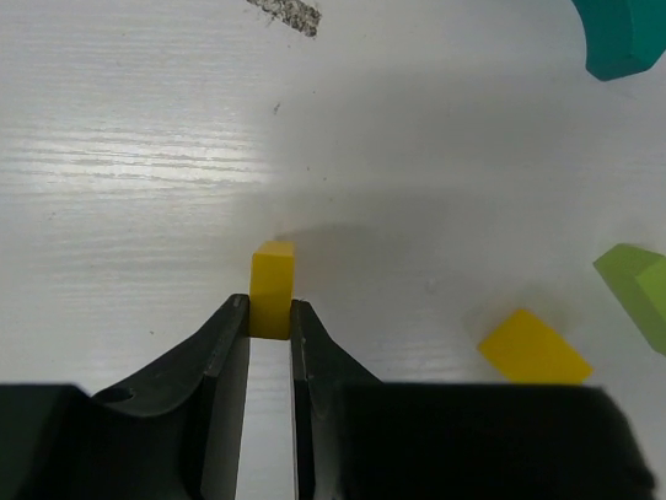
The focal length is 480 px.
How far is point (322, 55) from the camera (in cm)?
18.0
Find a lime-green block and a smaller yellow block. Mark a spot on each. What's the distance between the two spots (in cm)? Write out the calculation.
Lime-green block: pixel (644, 280), depth ≈ 17.3 cm
Smaller yellow block: pixel (269, 280), depth ≈ 13.9 cm
Difference across the image ≈ 13.4 cm
Depth difference = 17.3 - 13.9 = 3.4 cm
Straight-line distance = √(difference across the image² + depth difference²) = √(13.4² + 3.4²) = 13.8 cm
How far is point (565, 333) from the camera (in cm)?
20.2
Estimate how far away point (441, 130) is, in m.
0.185
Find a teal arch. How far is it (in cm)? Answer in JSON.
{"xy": [627, 1], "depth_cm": 15.4}
